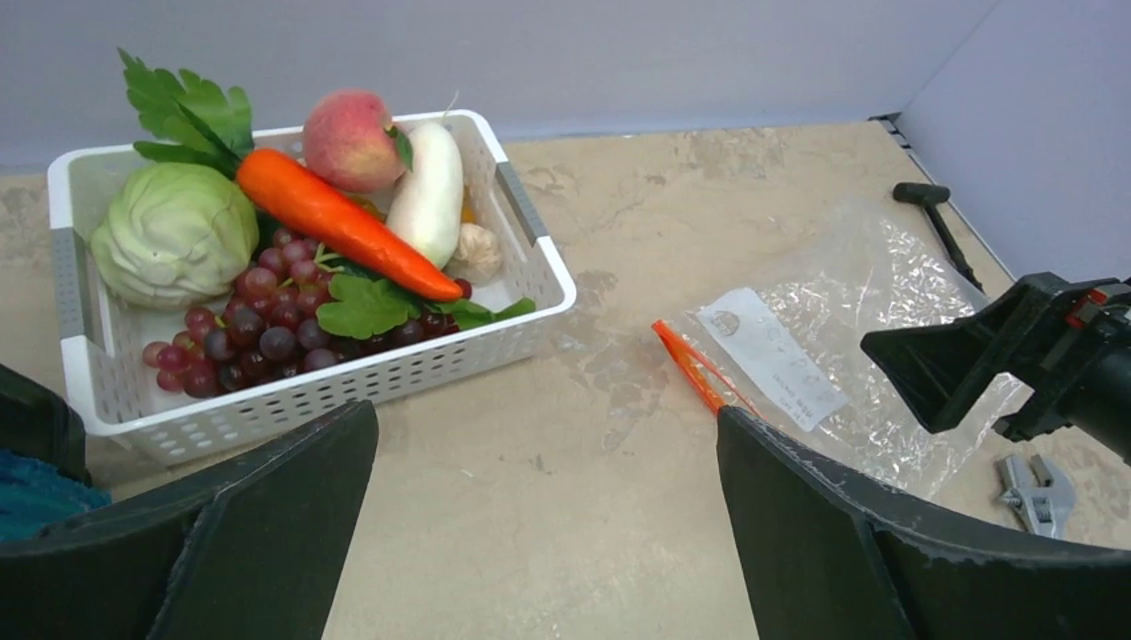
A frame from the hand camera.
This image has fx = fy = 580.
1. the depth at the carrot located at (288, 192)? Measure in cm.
It's 38.9 cm away.
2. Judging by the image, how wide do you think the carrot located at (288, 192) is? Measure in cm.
Close to 3.4 cm.
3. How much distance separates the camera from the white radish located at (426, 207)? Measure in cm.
It's about 42.7 cm away.
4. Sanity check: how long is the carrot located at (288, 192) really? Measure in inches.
around 6.5 in
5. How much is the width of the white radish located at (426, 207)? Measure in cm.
Around 4.9 cm, I'd say.
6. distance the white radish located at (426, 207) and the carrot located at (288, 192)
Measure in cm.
I'd say 9.2 cm.
